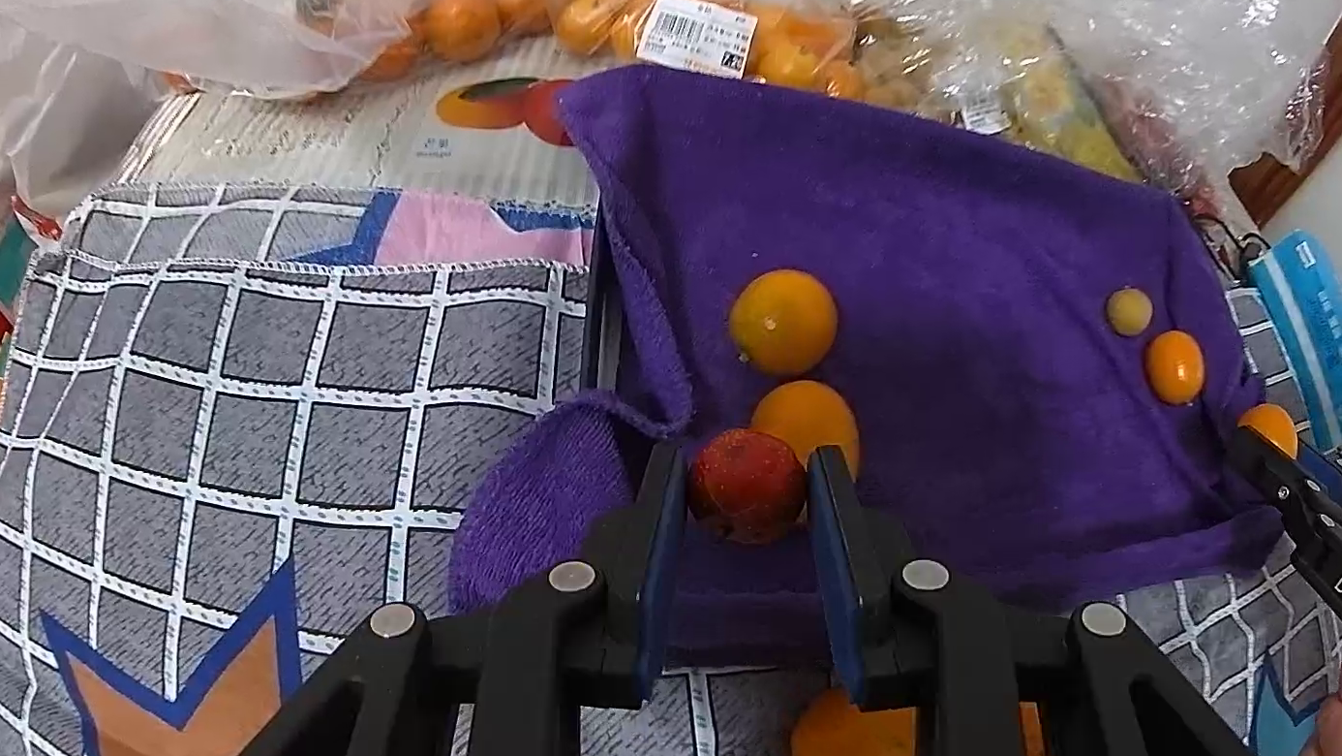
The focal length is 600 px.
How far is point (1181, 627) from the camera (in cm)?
17.9
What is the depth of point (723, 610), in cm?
12.5
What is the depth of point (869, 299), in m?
0.23
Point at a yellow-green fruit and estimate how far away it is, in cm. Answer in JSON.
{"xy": [1129, 309], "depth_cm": 25.2}
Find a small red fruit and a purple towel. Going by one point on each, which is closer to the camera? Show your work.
Small red fruit: at (747, 488), depth ≈ 10.8 cm
Purple towel: at (1021, 445), depth ≈ 21.0 cm
Comparison: 10.8 < 21.0
Answer: small red fruit
